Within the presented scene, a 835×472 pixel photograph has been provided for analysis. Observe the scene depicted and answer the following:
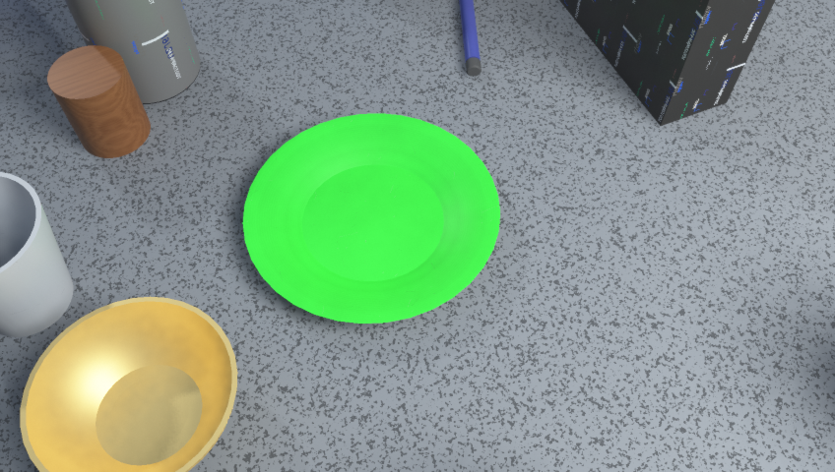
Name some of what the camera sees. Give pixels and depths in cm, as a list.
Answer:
- cylinder (99,100): 51.1 cm

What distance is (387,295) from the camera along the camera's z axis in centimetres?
48.1

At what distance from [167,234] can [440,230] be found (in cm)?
18.3

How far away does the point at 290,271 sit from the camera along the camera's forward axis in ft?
1.603

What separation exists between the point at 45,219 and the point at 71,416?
113mm

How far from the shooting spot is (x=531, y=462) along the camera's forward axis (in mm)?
434

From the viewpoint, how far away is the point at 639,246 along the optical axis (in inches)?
20.20

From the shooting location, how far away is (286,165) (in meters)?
0.534

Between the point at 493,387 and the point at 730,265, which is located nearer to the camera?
the point at 493,387

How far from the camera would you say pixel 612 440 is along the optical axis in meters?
0.441

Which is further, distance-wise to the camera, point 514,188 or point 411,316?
point 514,188

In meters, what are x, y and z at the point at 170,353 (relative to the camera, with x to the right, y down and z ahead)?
(-0.147, 0.070, 0.462)

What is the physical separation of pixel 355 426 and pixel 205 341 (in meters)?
0.101

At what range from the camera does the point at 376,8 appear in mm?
644

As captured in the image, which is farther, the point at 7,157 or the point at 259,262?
the point at 7,157

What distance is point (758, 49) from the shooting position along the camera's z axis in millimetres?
615

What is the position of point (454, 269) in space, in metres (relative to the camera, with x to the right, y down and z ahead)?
(0.023, 0.021, 0.488)

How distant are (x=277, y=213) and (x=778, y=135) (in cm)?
36.6
